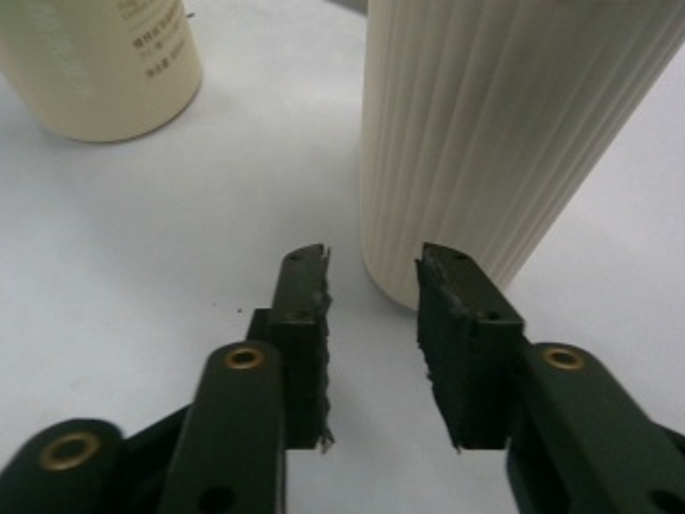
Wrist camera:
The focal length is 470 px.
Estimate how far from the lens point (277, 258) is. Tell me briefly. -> Looks like 0.172 meters.
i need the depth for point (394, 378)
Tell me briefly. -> Close to 0.150 meters.
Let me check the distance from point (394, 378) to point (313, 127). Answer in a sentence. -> I'd say 0.115 meters.
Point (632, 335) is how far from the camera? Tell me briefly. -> 0.159 meters, roughly.
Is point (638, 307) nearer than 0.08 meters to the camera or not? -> no
